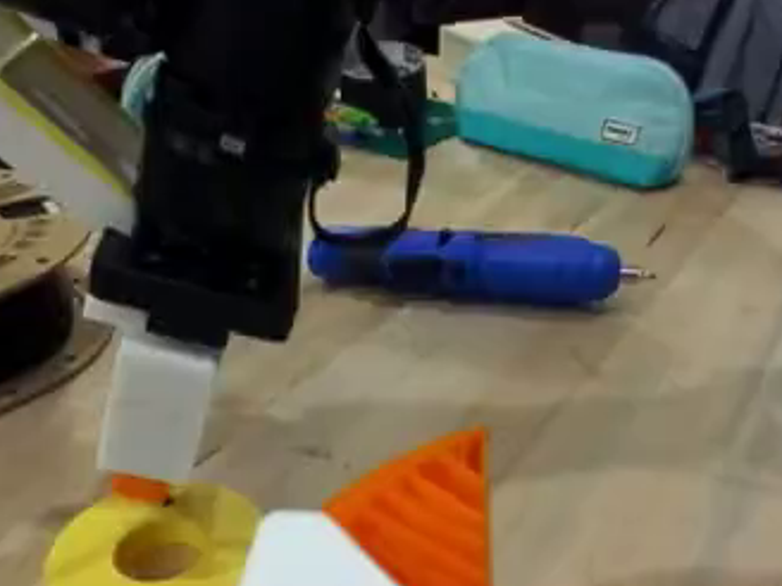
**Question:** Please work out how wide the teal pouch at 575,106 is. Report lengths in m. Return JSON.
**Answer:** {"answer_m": 0.102}

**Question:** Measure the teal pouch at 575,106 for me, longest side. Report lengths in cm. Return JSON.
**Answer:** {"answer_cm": 22.4}

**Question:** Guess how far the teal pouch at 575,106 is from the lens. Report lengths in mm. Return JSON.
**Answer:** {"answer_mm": 761}

